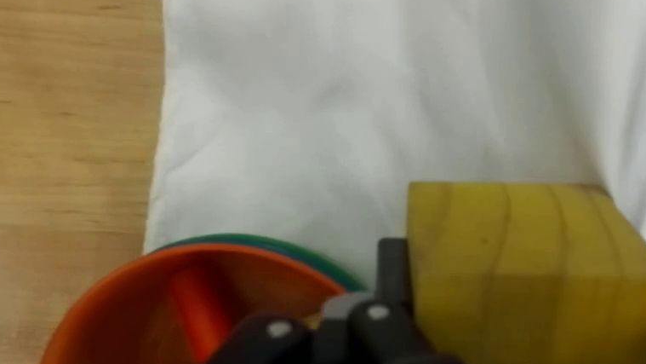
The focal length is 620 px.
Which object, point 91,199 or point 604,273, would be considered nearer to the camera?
point 604,273

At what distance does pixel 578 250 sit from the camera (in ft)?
0.437

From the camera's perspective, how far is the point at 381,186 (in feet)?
0.786

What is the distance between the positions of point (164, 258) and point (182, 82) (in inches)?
3.07

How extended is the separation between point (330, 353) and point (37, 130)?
0.185 metres

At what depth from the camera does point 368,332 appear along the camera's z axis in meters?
0.114

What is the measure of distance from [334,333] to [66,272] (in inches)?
6.70

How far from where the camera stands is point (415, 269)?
0.131m

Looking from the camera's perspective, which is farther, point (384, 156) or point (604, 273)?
point (384, 156)

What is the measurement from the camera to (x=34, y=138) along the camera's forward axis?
0.257 meters

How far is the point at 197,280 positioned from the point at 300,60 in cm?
8.9

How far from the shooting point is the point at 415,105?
23.7 cm

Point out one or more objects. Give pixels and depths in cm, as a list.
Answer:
- orange bowl (75,358): 19.9 cm
- yellow block (523,234): 14.1 cm

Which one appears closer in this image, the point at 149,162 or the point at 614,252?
the point at 614,252

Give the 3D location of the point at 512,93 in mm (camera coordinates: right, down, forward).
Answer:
(72, -34, 234)

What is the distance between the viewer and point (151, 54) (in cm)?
24.9

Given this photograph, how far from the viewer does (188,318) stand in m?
0.215

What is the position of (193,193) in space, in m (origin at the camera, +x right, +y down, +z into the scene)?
(-0.049, 0.005, 0.247)
